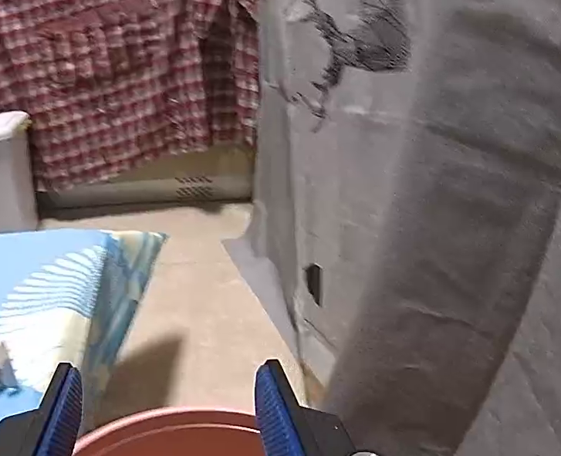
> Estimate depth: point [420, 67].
~283mm
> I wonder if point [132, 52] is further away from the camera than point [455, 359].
yes
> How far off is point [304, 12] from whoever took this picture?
~484mm
